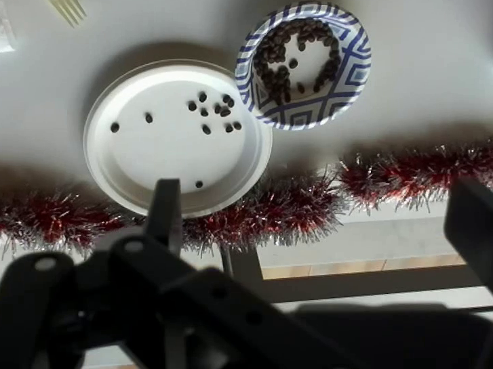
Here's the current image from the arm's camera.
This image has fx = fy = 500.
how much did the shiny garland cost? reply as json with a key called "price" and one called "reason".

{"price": null, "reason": "can't tell the price from a photo"}

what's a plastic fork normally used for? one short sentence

it's used for picking up and eating food.

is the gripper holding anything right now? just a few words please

nothing that i can see

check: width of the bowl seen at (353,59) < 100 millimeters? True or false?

false

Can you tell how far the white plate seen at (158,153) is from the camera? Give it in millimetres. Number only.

616

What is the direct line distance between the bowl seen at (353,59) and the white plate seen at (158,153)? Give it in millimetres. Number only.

257

